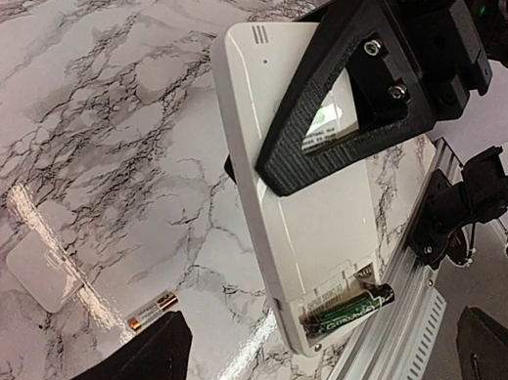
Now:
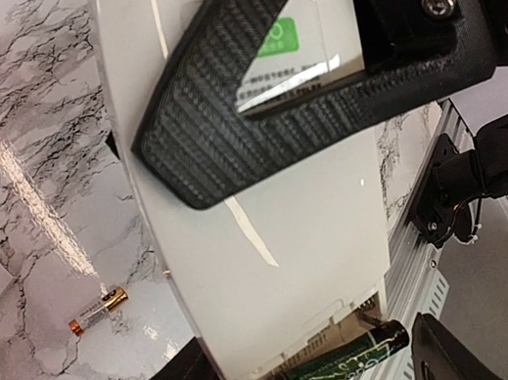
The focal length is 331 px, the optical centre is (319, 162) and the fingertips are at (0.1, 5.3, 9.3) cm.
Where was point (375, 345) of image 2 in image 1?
[372, 297]
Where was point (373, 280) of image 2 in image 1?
[368, 252]
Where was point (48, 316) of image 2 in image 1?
[110, 314]
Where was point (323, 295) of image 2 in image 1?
[338, 257]
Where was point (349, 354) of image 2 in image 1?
[356, 301]
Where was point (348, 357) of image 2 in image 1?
[355, 303]
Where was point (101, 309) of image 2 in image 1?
[156, 309]
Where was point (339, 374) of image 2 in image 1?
[349, 314]
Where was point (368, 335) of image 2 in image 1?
[367, 292]
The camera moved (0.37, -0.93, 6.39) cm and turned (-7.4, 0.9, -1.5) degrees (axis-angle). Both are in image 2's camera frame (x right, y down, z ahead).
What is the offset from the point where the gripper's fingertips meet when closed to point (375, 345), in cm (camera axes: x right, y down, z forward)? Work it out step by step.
In image 1: (372, 297)
Lens distortion: large, but it has little effect on this depth
Corrected for the turn = (372, 297) rotated by (7.4, -0.9, 1.5) degrees = (362, 250)
Parallax in y = 250 - 345 = -95 px
Pixels from centre = 250 - 162 = 88 px
Depth = (focal length * move down - pixels from centre * move ahead) / parallax = (331 * (-0.93) - 88 * 6.39) / (-95) = (-307.83 - 562.32) / (-95) = -870.15 / (-95) = 9.2 cm
Right of the camera ≈ 1.8 cm
Down from the camera ≈ 5.7 cm
Offset = (right, down, depth) - fingertips = (1.8, 5.7, 9.2) - (0.1, 5.3, 9.3) = (1.7, 0.4, -0.1) cm
Between the fingers? yes
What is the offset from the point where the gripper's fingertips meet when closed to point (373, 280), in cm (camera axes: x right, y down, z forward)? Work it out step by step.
In image 1: (368, 252)
Lens distortion: small
Corrected for the turn = (368, 252) rotated by (7.4, -0.9, 1.5) degrees = (360, 208)
Parallax in y = 208 - 280 = -72 px
Pixels from centre = 208 - 162 = 46 px
Depth = (focal length * move down - pixels from centre * move ahead) / parallax = (331 * (-0.93) - 46 * 6.39) / (-72) = (-307.83 - 293.94) / (-72) = -601.77 / (-72) = 8.4 cm
Right of the camera ≈ 1.4 cm
Down from the camera ≈ 3.2 cm
Offset = (right, down, depth) - fingertips = (1.4, 3.2, 8.4) - (0.1, 5.3, 9.3) = (1.3, -2.1, -0.9) cm
Between the fingers? no
